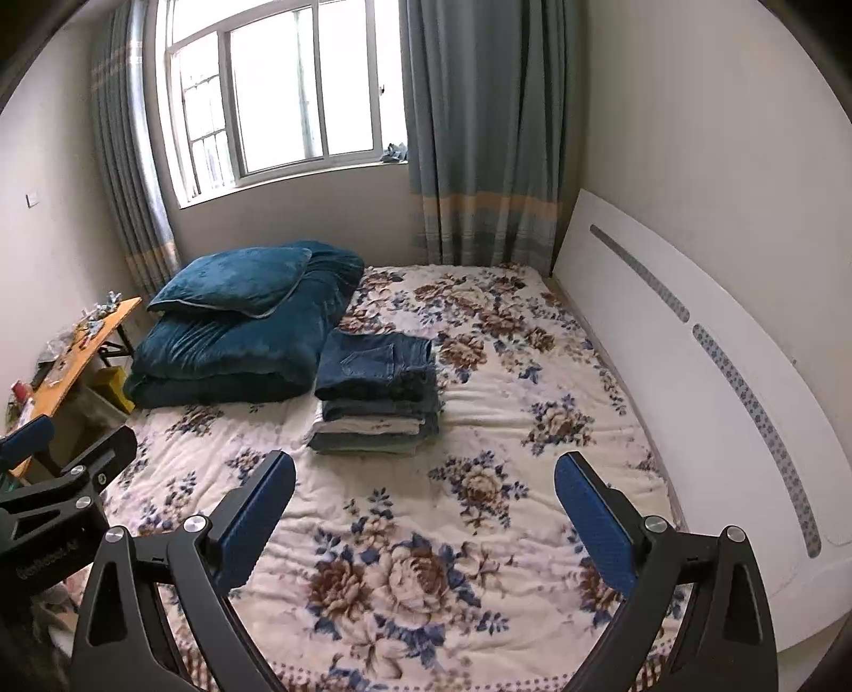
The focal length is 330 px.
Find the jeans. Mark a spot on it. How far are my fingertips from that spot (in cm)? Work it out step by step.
Where the fingertips would meet: pixel (424, 452), depth ≈ 12.9 cm
Jeans: pixel (359, 366), depth ≈ 73.1 cm
Ahead = object depth - fingertip depth = 73.1 - 12.9 = 60.2 cm
Right of the fingertips ≈ -14.1 cm
Down from the fingertips ≈ -2.6 cm
Straight-line distance = √(ahead² + right² + down²) = √(60.2² + (-14.1)² + (-2.6)²) = 61.9 cm
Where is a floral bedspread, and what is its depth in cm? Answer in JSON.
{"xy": [442, 568], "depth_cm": 56.8}
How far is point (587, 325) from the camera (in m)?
1.16
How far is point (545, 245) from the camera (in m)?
1.46
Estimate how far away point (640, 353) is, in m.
0.87
